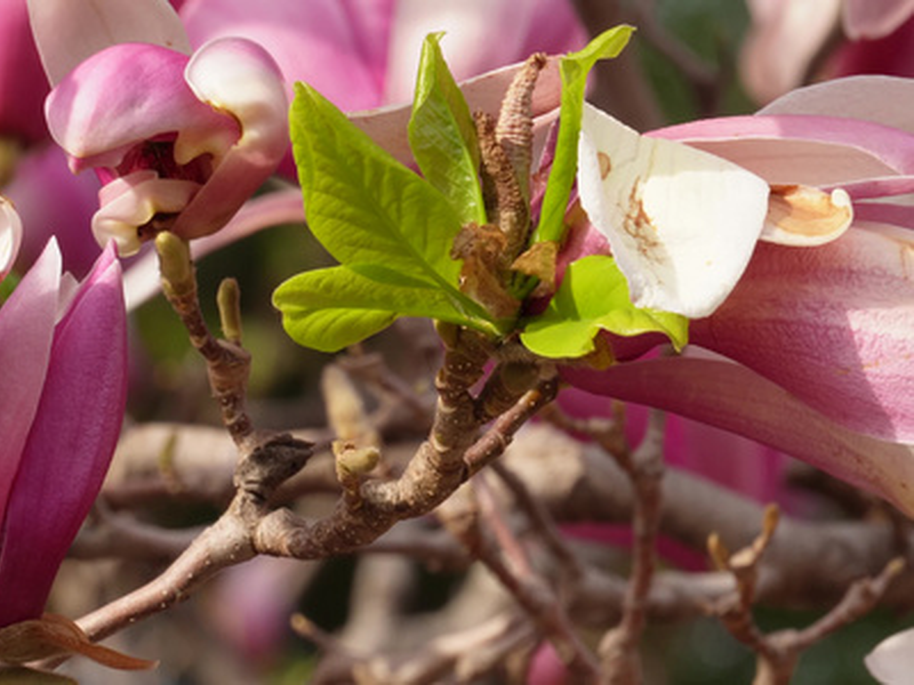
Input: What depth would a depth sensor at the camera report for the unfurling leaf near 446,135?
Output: About 41.8 centimeters
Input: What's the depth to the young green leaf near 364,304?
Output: About 42.0 centimeters
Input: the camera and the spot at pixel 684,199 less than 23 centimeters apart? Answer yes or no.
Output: No
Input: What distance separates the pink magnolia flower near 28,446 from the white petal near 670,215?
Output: About 13.8 centimeters
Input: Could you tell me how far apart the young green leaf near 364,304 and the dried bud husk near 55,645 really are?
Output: About 9.6 centimeters
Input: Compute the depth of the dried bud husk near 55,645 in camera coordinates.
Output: About 44.9 centimeters
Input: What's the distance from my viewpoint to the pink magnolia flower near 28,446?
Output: About 44.5 centimeters
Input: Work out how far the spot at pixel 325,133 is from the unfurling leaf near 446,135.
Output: About 2.6 centimeters
